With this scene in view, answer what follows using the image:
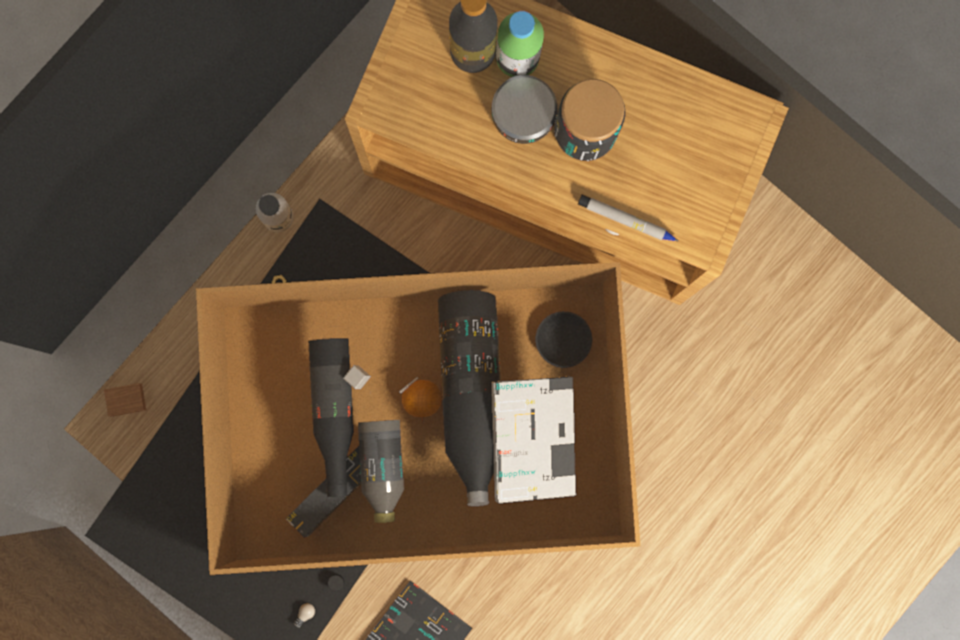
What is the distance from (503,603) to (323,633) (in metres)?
0.28

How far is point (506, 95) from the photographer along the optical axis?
6.688 feet

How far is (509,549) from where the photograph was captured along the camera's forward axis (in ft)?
7.30

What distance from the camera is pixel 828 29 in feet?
10.49

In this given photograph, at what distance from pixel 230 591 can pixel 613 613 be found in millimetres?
585

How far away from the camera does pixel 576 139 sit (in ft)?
6.42

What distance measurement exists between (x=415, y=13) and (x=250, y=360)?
0.64m

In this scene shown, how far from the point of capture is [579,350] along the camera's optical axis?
2433 mm

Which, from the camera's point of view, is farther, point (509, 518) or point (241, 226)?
point (241, 226)

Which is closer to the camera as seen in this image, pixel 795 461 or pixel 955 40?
pixel 795 461

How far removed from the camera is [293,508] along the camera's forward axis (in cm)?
241.5

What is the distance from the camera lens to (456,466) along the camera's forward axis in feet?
7.50

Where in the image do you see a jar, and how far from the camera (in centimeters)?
(589, 119), 194.2 centimeters

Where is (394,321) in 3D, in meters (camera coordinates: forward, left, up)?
(2.443, 0.132, -0.002)

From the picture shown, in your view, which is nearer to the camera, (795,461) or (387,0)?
(795,461)

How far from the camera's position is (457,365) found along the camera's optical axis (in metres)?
2.30

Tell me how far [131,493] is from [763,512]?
970 mm

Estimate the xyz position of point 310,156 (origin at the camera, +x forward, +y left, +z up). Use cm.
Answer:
(246.8, 26.5, 25.6)
